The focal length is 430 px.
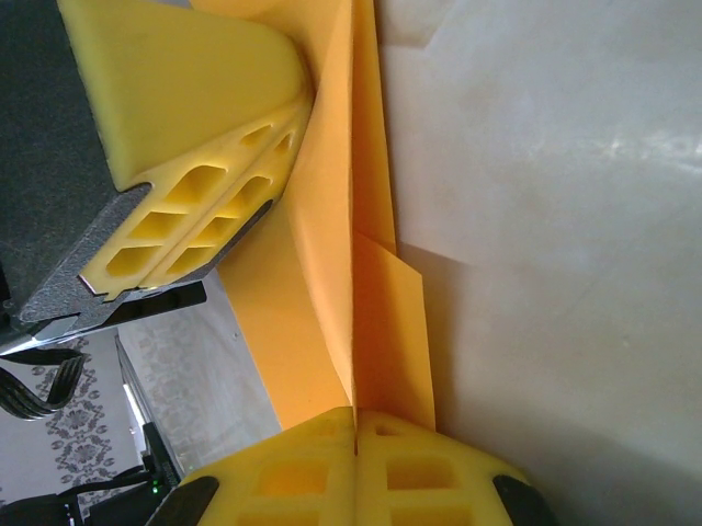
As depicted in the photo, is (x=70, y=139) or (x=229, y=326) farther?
(x=229, y=326)

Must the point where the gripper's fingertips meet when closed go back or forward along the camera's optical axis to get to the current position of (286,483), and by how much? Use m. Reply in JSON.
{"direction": "back", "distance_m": 0.022}

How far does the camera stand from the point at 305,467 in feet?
0.232

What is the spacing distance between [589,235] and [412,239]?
31mm

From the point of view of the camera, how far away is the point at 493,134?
0.200 feet

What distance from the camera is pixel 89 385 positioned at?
61.1cm

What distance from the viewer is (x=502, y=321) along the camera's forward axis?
0.066 metres

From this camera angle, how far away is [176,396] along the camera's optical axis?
311 mm

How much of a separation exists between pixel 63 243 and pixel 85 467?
72.2cm

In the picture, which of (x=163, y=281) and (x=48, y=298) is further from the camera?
(x=163, y=281)

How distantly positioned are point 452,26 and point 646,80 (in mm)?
29

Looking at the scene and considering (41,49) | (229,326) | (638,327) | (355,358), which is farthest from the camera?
(229,326)

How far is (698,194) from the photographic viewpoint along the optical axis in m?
0.043

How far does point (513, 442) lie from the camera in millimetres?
68

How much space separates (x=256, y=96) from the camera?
0.078 meters

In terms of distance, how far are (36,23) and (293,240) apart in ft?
0.209

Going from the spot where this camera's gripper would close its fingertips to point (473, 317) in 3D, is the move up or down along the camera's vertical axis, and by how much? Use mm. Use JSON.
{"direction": "up", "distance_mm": 27}

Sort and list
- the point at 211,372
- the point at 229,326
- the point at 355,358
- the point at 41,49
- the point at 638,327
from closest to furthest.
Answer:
the point at 638,327
the point at 41,49
the point at 355,358
the point at 229,326
the point at 211,372

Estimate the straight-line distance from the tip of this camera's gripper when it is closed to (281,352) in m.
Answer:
0.045

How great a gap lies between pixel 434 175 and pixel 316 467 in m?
0.051

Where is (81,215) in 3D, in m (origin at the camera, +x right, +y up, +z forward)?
(-0.045, 0.009, 0.072)

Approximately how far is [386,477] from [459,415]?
1.9cm

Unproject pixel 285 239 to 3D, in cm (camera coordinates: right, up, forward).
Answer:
(-1.7, 0.8, 11.5)

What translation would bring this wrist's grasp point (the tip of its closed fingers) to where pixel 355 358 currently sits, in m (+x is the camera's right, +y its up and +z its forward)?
(0.000, 0.015, 0.001)

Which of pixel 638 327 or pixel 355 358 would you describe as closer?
pixel 638 327

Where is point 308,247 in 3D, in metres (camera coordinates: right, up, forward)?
(-0.010, 0.005, 0.098)

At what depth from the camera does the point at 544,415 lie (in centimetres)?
6.3
